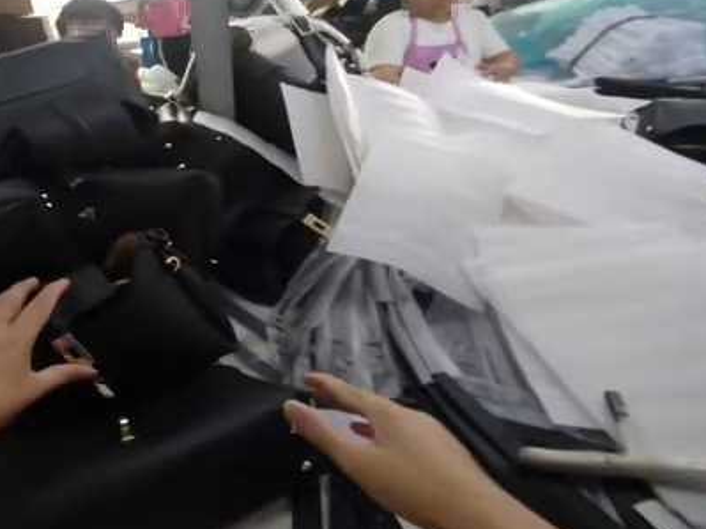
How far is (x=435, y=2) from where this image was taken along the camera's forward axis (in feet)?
5.815

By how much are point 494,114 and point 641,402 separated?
22.32 inches

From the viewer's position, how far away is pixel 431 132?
0.824 metres

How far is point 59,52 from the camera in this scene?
583mm

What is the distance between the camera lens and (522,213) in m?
0.784

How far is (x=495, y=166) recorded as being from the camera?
0.816 metres

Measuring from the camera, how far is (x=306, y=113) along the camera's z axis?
720mm

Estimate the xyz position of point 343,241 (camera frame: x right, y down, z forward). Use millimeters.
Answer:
(-15, -35, 646)

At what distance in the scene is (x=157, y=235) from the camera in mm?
480

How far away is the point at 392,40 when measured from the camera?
70.00 inches

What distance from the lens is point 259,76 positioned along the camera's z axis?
0.851 metres

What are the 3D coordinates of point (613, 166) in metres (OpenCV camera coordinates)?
(0.319, -0.178, 0.880)

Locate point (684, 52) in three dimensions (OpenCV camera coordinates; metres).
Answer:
(0.911, -0.841, 1.978)
